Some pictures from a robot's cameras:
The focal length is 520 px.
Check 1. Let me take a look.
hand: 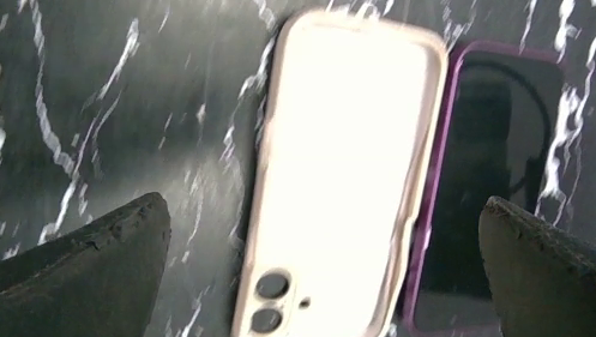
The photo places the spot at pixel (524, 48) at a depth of 24.5 centimetres.
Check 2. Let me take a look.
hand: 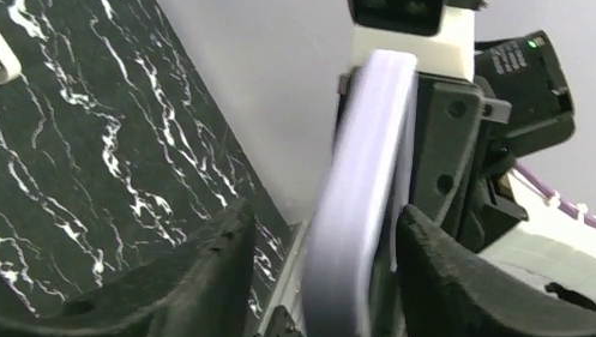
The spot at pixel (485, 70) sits 29.1 centimetres from the camera.
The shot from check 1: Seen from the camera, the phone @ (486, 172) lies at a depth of 25.2 centimetres.
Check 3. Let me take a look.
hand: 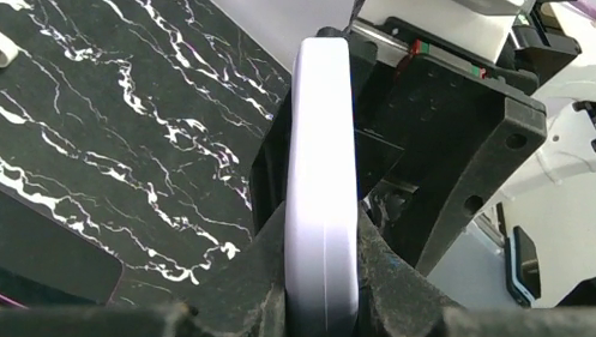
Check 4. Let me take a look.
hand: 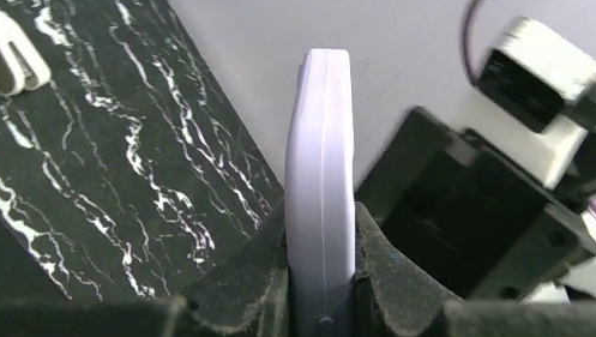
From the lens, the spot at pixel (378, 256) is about 9.9 centimetres away.
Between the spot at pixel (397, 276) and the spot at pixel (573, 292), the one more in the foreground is the spot at pixel (397, 276).
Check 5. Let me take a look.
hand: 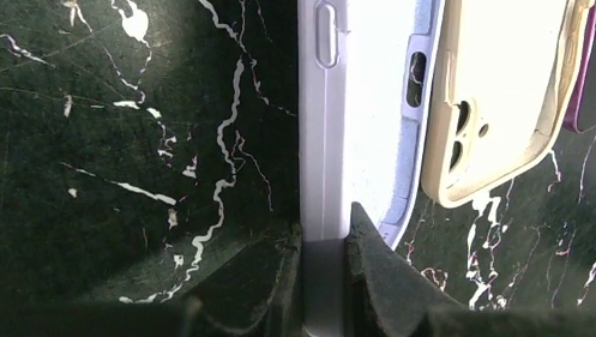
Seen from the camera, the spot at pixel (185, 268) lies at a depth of 15.6 centimetres.
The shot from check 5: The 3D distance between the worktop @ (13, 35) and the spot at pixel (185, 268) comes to 7.9 centimetres.
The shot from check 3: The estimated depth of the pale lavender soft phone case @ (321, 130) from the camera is 10.2 centimetres.
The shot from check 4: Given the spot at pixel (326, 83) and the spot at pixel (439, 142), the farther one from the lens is the spot at pixel (439, 142).
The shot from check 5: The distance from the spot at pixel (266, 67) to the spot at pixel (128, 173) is 4.5 centimetres.
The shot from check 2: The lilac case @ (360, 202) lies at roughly 10.3 centimetres from the camera.
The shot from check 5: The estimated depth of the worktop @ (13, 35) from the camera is 10.6 centimetres.
